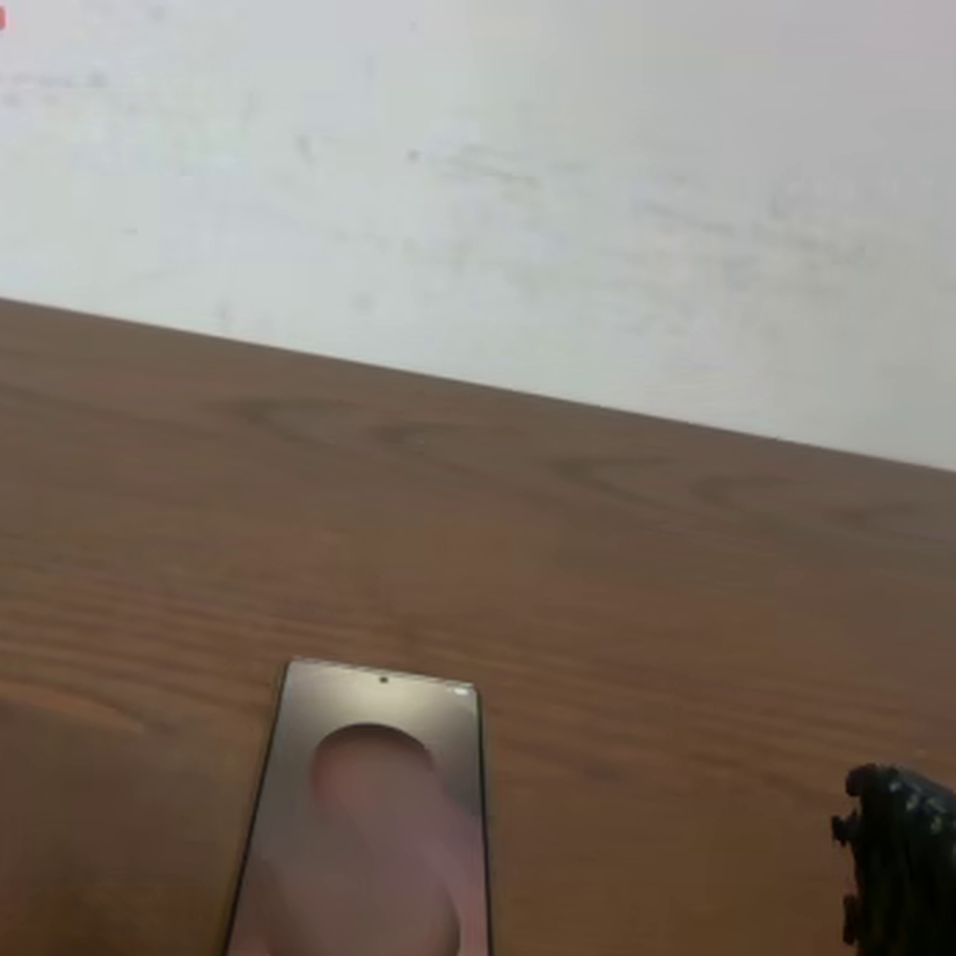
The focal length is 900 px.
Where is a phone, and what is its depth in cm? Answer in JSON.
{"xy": [359, 918], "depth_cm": 26.9}
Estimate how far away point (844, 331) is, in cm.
62.9
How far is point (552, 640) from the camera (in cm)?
40.5
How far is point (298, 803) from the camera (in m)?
0.30
